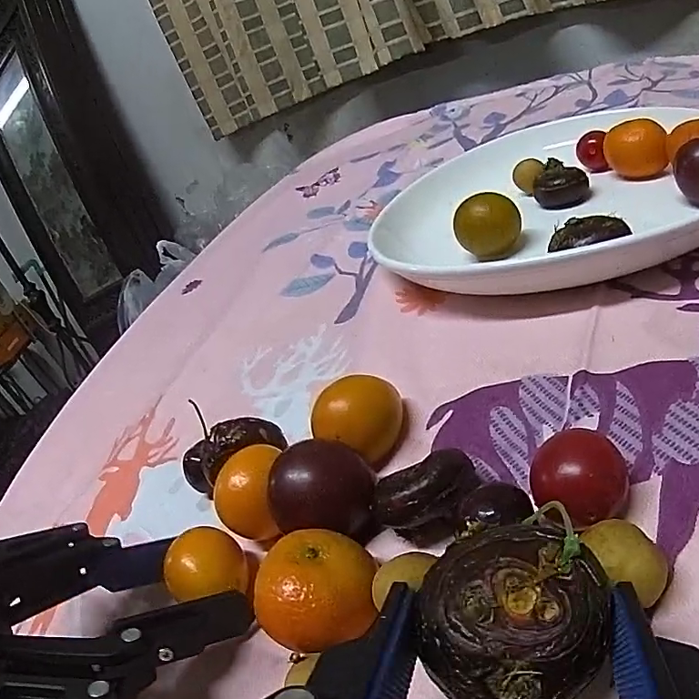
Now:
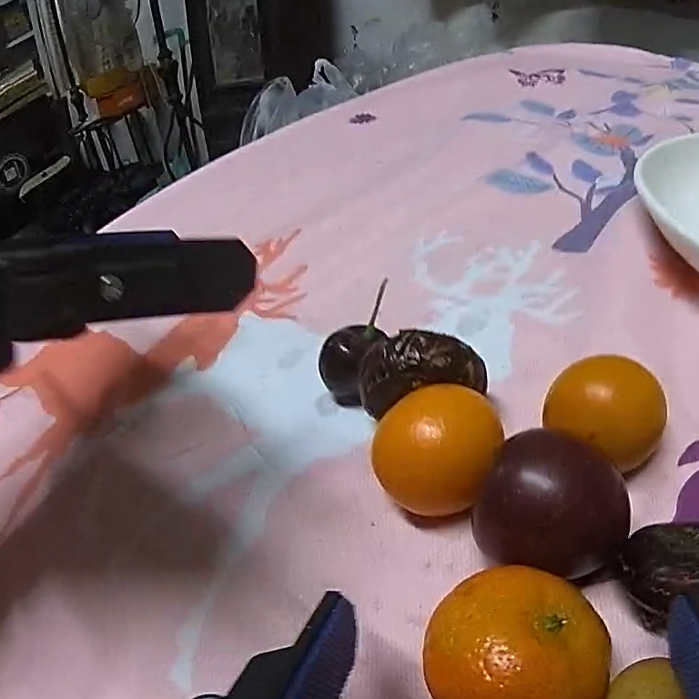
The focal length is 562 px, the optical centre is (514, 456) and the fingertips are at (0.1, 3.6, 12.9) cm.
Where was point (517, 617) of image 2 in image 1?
[288, 557]
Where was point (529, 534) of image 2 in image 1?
[301, 511]
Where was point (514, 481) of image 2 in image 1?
[282, 483]
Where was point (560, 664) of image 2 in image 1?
[319, 575]
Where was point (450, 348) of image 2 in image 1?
[243, 424]
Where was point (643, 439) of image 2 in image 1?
[381, 422]
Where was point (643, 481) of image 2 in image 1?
[402, 452]
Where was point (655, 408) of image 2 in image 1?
[386, 398]
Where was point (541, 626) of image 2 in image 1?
[301, 557]
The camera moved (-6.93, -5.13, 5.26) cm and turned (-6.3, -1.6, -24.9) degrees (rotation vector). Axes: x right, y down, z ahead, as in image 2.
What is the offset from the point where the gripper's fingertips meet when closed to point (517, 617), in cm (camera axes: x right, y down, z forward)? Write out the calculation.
Match in image 1: (288, 557)
Lens distortion: large, but it mostly cancels out here
With the camera's turn undone = (288, 557) rotated by (6.3, 1.6, 24.9) degrees = (298, 396)
Parallax in y = 396 − 617 = -221 px
Pixels from centre = 396 − 456 = -60 px
Depth = (focal length × move down − pixels from centre × move ahead) ÷ parallax = (562 × (-5.13) − (-60) × 5.26) ÷ (-221) = (-2883.06 − (-315.6)) ÷ (-221) = -2567.46 ÷ (-221) = 11.6 cm
Right of the camera = (x − centre x) × depth ÷ focal length = (517 − 514) × 11.6 ÷ 562 = 0.1 cm
Down from the camera = (y − centre y) × depth ÷ focal length = (617 − 456) × 11.6 ÷ 562 = 3.3 cm
Offset = (right, down, depth) − fingertips = (0.1, 3.3, 11.6) − (0.1, 3.6, 12.9) = (0.0, -0.3, -1.3) cm
If I closed now, would that point be between the fingertips? yes
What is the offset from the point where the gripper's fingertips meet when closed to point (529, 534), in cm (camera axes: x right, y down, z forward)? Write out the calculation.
Match in image 1: (301, 511)
Lens distortion: too large to triangulate
Depth ≈ 13.2 cm
Right of the camera = (x − centre x) × depth ÷ focal length = (529 − 514) × 13.2 ÷ 562 = 0.4 cm
Down from the camera = (y − centre y) × depth ÷ focal length = (534 − 456) × 13.2 ÷ 562 = 1.8 cm
Offset = (right, down, depth) − fingertips = (0.4, 1.8, 13.2) − (0.1, 3.6, 12.9) = (0.3, -1.8, 0.3) cm
If I closed now, would that point be between the fingertips? maybe
